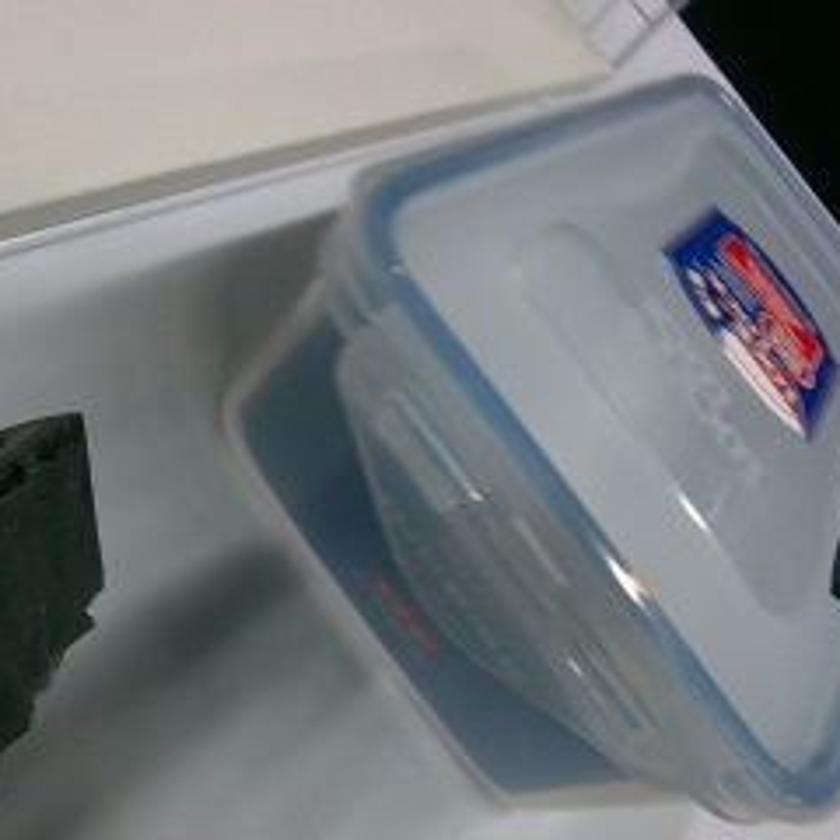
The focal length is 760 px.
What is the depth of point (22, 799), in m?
0.114
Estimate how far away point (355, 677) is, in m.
0.154
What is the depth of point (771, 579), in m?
0.133
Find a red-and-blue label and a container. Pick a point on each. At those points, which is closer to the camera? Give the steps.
Red-and-blue label: pixel (747, 306), depth ≈ 17.3 cm
Container: pixel (628, 351), depth ≈ 13.9 cm
Compare the depths: 13.9 < 17.3
Answer: container
